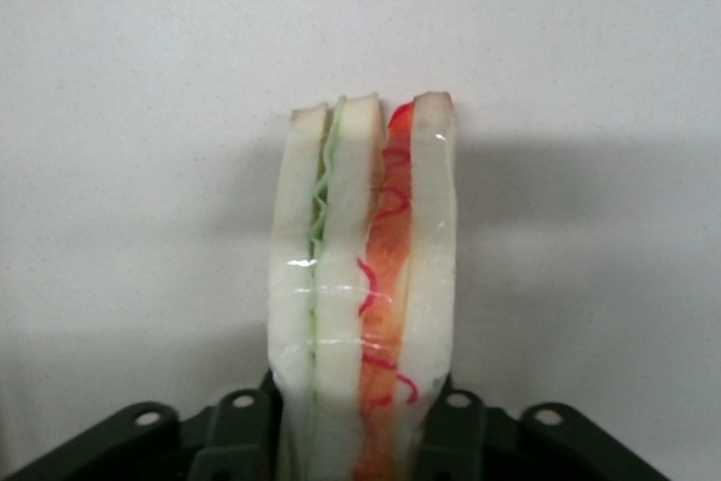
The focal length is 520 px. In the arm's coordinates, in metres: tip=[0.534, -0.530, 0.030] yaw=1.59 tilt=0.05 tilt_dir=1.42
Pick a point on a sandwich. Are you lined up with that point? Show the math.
Sandwich: pixel (365, 295)
Where the gripper would land: (367, 358)
Error right in the picture ~ 0.001 m
Error up in the picture ~ 0.035 m
Picture right, in the arm's axes = (cos(yaw), sin(yaw)) = (cos(1.59), sin(1.59)) = (-0.019, 1.000)
Picture up, in the arm's axes = (-sin(yaw), cos(yaw)) = (-1.000, -0.019)
Move = error right * picture right + error up * picture up = 0.001 * (-0.019, 1.000) + 0.035 * (-1.000, -0.019) = (-0.035, 0.000) m
New position = tip + move = (0.534, -0.530) + (-0.035, 0.000) = (0.499, -0.530) m
Distance to move = sqrt((-0.035)**2 + 0.000**2) = 0.035 m
Lined up (within 0.02 m)? 0.035 >= 0.02, so no
